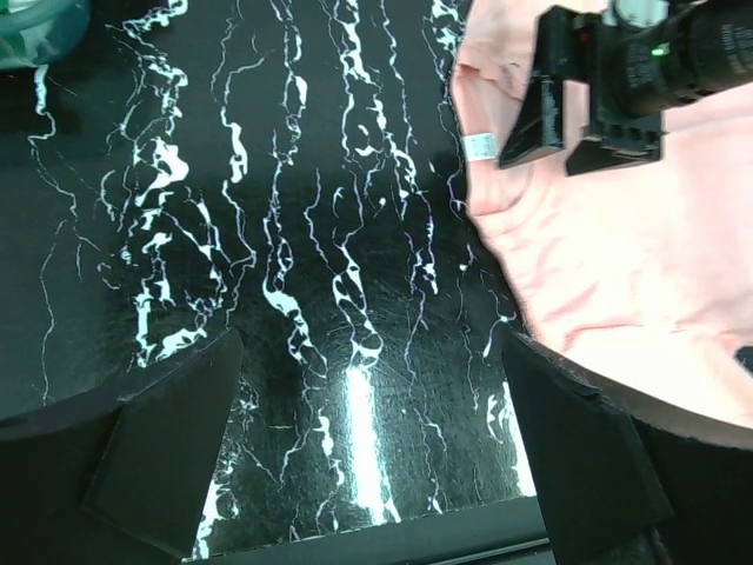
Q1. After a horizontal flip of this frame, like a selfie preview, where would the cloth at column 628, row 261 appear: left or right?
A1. Left

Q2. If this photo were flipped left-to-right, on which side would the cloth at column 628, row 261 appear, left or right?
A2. Left

